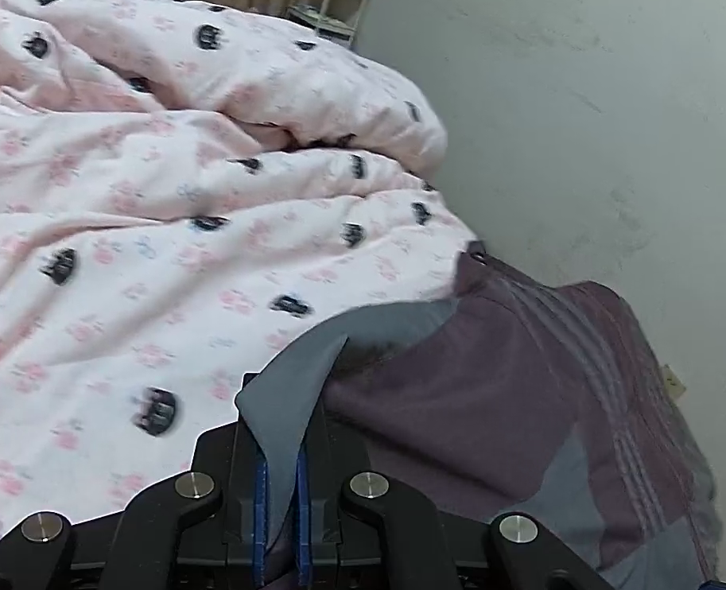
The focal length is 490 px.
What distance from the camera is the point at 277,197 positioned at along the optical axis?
0.45 m

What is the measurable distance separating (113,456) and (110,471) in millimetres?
10

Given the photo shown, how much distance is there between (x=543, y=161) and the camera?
1.29 meters

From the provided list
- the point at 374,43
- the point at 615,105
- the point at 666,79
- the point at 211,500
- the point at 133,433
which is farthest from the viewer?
the point at 374,43

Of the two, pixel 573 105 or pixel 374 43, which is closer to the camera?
pixel 573 105

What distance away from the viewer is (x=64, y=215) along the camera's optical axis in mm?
312

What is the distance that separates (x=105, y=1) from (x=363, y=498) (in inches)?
19.87

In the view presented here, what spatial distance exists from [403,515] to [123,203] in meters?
0.35

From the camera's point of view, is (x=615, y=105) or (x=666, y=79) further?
(x=615, y=105)

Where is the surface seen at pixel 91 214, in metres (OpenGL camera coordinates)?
(-0.206, 0.061, -0.330)

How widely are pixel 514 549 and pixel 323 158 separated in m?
0.49

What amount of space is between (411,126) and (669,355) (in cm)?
89.8

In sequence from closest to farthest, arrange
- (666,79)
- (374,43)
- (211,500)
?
(211,500), (666,79), (374,43)

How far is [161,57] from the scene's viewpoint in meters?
0.40

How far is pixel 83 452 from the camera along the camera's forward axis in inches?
9.51

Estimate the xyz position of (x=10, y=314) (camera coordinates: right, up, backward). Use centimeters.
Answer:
(-23.0, -1.7, -26.2)

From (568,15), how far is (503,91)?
0.32m

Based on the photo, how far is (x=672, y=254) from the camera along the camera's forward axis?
101.4 cm

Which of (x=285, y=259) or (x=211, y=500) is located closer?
(x=211, y=500)

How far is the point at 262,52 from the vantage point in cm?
44.6

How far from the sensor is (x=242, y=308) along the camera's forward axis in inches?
14.77

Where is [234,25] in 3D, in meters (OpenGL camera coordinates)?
(-0.125, 0.282, -0.440)

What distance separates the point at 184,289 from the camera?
352 mm
